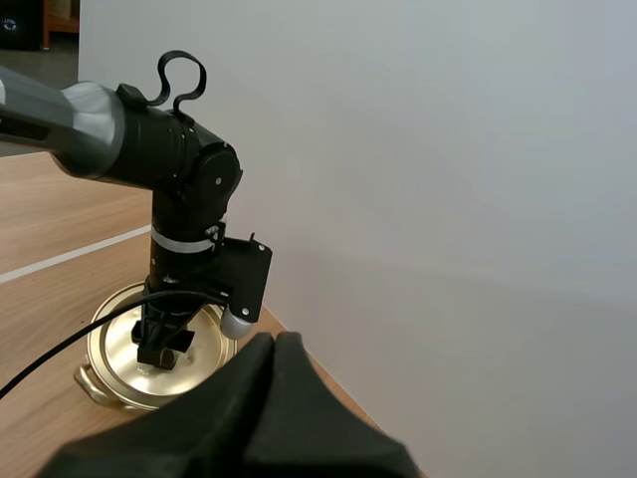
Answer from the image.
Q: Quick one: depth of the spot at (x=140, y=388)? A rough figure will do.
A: 41 centimetres or so.
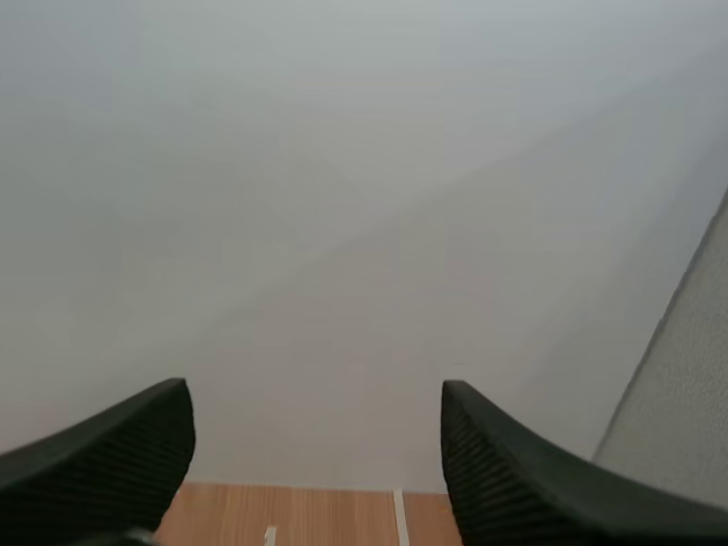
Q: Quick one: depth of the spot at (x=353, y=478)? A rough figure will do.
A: 59 centimetres or so.
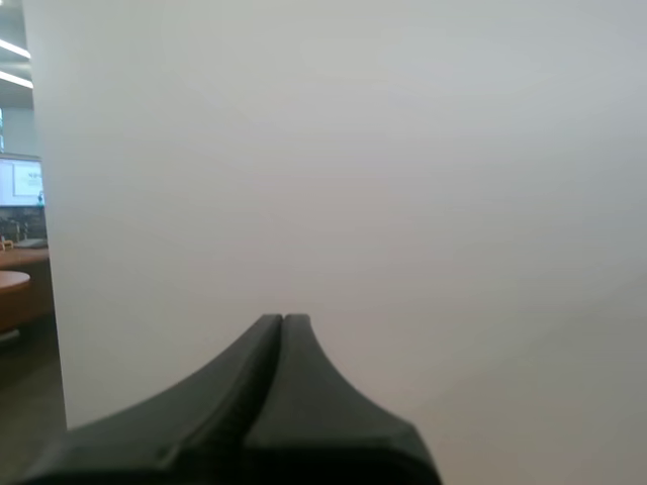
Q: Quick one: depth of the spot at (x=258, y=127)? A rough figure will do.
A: 53 centimetres or so.
